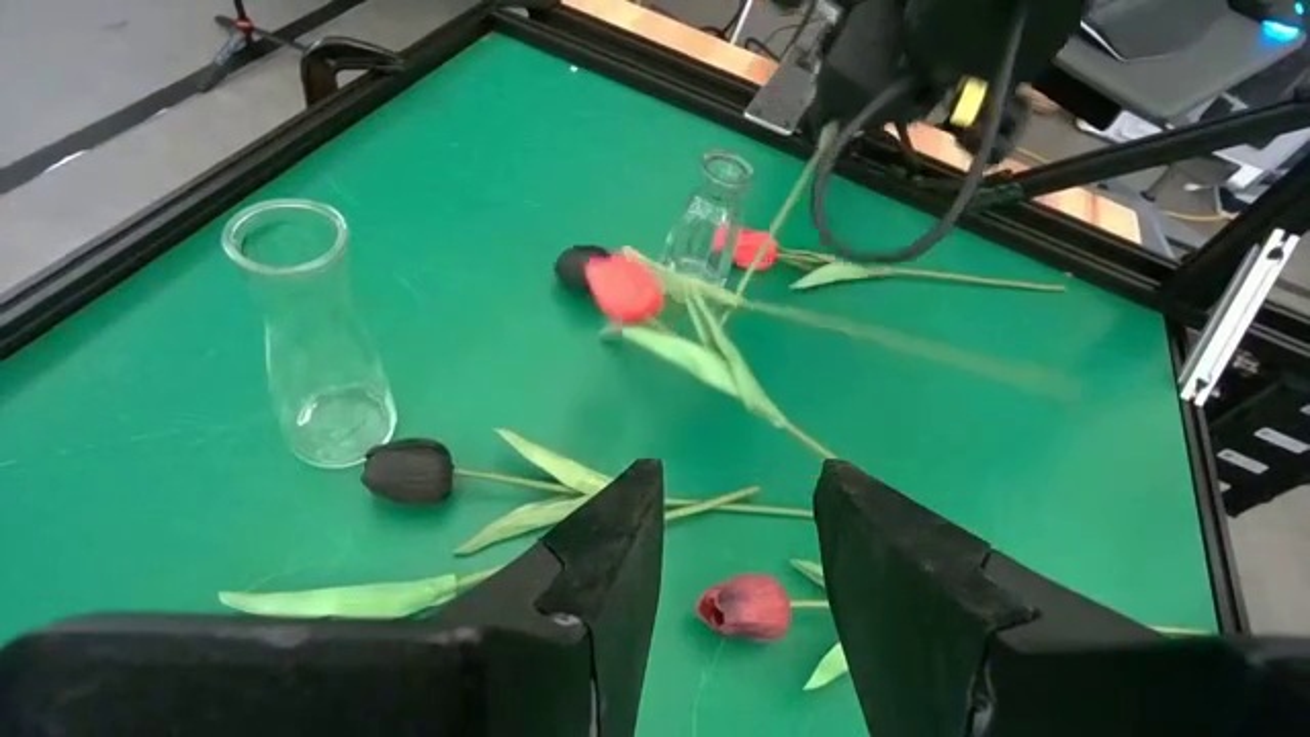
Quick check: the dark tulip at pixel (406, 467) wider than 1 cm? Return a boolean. True
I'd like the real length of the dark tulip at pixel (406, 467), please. 4.4 cm
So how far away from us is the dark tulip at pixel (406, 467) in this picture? 33.5 cm
